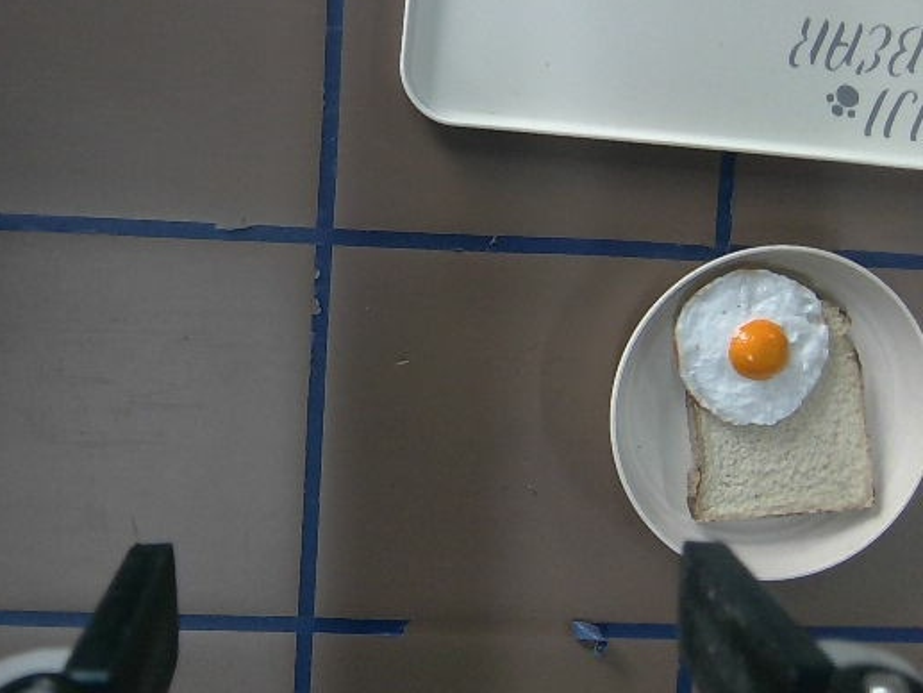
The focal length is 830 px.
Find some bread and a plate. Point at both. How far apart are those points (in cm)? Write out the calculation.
Bread: pixel (802, 465), depth ≈ 49.6 cm
Plate: pixel (782, 549), depth ≈ 50.2 cm
Offset in the image plane ≈ 5.3 cm
Depth offset = 50.2 - 49.6 = 0.6 cm
Straight-line distance = √(offset in the image plane² + depth offset²) = √(5.3² + 0.6²) = 5.3 cm
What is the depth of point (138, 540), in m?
0.502
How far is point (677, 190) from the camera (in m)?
0.499
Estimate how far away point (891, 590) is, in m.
0.523
